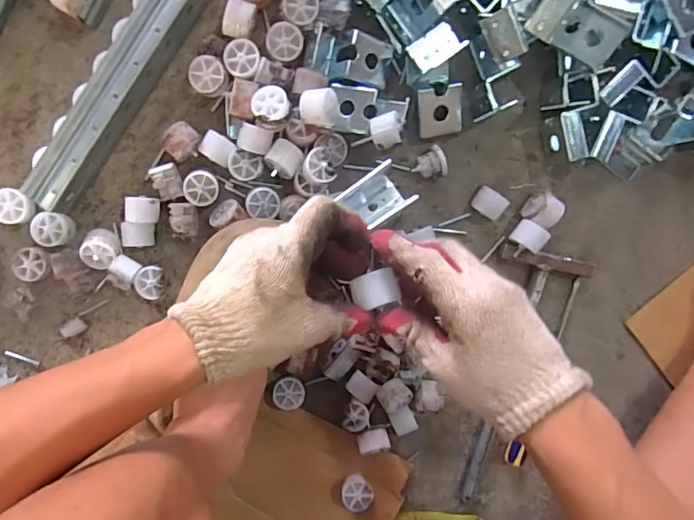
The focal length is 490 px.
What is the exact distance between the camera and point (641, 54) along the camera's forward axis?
523 millimetres

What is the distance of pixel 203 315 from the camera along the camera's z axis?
0.298 m

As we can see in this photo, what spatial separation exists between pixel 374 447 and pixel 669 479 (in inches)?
11.92

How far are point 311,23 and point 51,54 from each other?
264mm

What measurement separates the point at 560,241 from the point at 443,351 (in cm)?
30.7

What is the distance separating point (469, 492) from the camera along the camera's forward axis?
1.861 ft

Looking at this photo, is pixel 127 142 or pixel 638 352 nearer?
pixel 127 142

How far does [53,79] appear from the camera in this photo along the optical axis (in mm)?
482

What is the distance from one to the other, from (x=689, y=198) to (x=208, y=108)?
544 mm

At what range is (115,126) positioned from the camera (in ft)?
1.543

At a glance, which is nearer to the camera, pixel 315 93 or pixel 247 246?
pixel 247 246

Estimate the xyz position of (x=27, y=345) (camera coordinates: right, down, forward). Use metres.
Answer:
(-0.351, 0.093, 0.501)

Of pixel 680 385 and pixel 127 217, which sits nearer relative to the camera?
pixel 127 217

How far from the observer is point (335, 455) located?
54.8 centimetres

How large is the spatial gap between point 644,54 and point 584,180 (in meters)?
0.128

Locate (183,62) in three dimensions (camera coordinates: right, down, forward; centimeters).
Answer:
(-16.8, -20.2, 49.6)

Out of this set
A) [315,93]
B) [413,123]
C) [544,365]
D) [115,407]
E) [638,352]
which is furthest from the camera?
[638,352]

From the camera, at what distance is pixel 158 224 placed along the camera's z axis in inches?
19.73

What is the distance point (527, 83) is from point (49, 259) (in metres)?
0.533

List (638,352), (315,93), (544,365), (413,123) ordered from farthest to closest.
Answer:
(638,352)
(413,123)
(315,93)
(544,365)

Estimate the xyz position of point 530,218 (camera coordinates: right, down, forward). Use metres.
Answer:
(0.193, -0.043, 0.536)

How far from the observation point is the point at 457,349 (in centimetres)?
31.7

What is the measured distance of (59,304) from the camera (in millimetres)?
502
